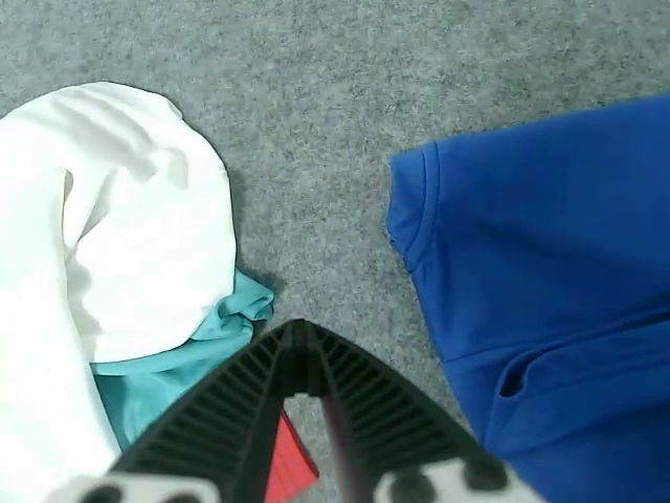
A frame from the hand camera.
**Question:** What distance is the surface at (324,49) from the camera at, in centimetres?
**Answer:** 29.8

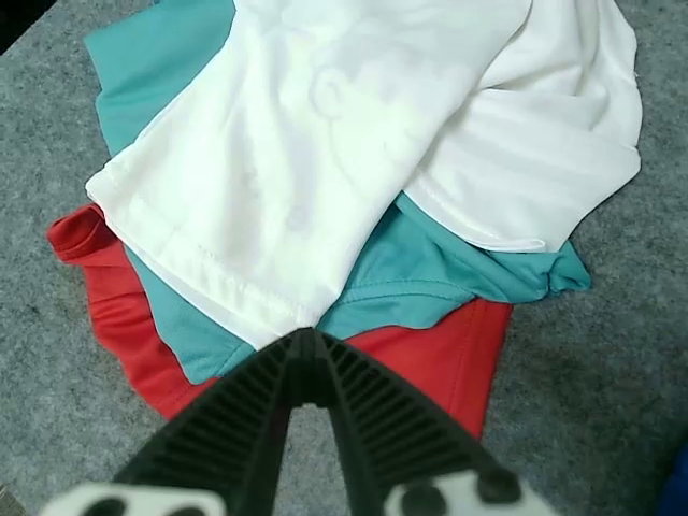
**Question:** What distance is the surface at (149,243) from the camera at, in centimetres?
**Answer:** 24.0

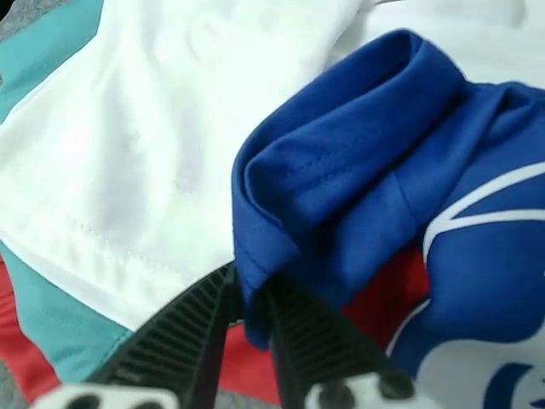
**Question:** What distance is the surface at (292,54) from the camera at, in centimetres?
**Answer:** 16.6

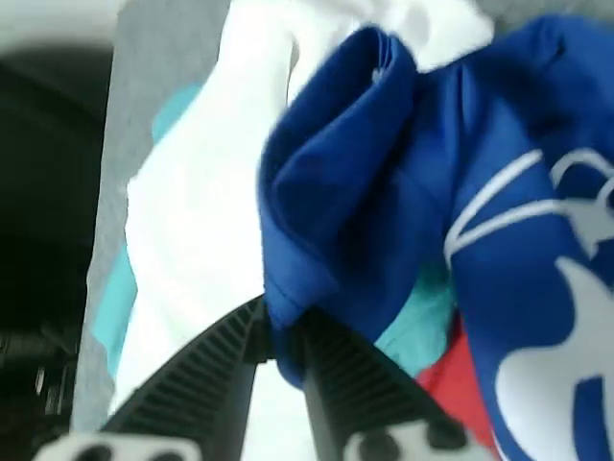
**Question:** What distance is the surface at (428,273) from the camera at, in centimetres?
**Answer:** 18.0

